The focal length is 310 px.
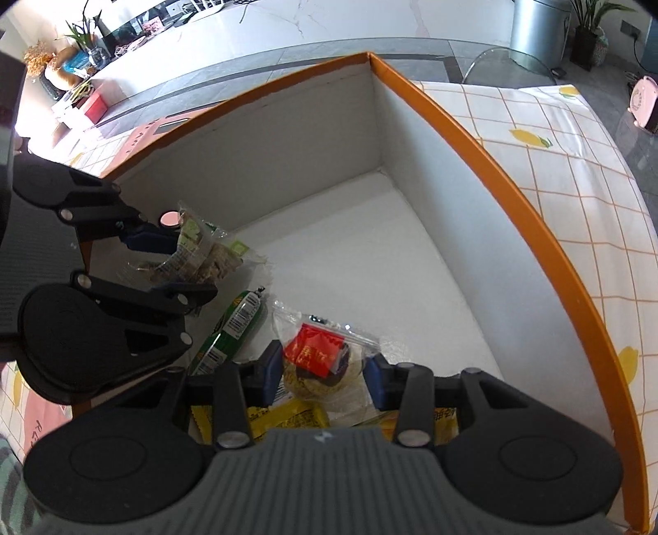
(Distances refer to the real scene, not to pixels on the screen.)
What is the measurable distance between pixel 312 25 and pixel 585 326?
5.026ft

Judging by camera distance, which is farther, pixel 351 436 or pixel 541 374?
pixel 541 374

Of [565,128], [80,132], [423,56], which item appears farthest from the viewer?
[80,132]

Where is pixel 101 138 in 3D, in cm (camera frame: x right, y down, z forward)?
(-133.0, -83.3, 133.4)

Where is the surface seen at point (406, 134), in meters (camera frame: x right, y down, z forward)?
(0.048, -0.084, 0.163)

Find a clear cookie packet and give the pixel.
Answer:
(324,361)

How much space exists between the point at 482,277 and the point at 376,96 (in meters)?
0.129

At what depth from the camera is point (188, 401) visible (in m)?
0.082

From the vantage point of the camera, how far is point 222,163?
187 millimetres

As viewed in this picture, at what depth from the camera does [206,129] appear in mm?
160

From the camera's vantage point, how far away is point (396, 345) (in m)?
0.188

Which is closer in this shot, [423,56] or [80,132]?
[423,56]

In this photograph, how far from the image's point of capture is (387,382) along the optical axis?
0.095m

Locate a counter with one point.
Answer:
(575, 135)

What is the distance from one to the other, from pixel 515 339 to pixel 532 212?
2.98 inches

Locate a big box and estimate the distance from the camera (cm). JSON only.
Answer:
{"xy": [510, 214], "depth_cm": 10.3}

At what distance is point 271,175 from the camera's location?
8.30 inches

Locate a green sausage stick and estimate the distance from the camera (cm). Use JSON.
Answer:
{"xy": [230, 329], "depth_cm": 19.6}

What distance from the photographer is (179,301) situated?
15.6 cm

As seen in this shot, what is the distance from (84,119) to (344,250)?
7.434 ft

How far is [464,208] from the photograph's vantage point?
0.140 meters
